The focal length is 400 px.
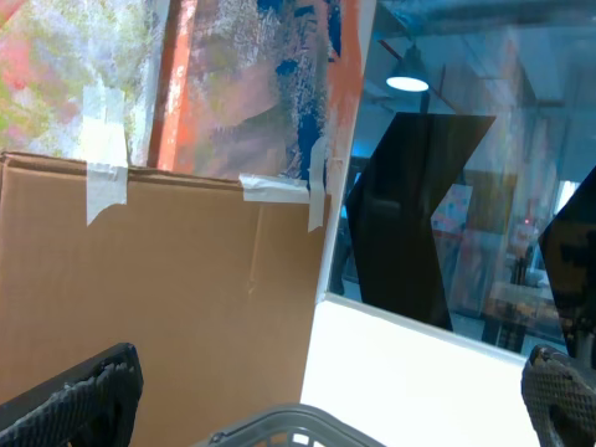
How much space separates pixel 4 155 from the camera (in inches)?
16.91

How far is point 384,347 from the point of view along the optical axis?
0.84m

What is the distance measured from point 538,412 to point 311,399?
91.5 centimetres

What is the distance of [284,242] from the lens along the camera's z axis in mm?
794

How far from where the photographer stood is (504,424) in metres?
0.69

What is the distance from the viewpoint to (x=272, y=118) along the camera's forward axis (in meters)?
0.72

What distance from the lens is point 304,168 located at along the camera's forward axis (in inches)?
31.86

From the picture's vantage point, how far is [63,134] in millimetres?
473

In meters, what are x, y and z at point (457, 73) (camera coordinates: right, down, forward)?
(0.316, -0.296, 0.772)

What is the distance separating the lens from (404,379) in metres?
0.81

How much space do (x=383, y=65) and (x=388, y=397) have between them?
0.71m

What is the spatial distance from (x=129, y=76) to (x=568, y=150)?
0.69 metres

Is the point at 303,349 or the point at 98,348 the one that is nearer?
the point at 98,348

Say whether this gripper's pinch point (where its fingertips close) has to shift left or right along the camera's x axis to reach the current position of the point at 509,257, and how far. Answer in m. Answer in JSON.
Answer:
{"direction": "right", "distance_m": 0.385}

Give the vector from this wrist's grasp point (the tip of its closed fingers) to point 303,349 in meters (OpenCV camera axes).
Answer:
(0.008, 0.248, 0.808)

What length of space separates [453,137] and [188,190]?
515 millimetres

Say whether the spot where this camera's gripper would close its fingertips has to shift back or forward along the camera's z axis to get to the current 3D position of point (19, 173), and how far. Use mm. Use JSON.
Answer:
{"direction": "forward", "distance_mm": 346}

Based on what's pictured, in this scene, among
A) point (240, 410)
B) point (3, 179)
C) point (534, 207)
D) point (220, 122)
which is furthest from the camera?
point (240, 410)

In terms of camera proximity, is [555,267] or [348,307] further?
[348,307]

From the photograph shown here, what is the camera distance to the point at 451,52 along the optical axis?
30.65 inches

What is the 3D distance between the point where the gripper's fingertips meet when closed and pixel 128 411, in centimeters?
4.6

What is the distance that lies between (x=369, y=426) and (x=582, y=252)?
0.54m

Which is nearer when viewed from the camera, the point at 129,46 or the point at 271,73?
the point at 129,46

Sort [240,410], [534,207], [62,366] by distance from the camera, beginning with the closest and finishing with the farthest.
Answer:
[62,366], [534,207], [240,410]

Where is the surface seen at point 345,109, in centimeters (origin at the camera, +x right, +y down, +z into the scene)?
(10.7, -25.0, 88.4)

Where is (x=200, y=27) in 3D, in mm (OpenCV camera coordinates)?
(-137, -278, 583)

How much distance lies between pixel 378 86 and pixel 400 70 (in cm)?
5.9
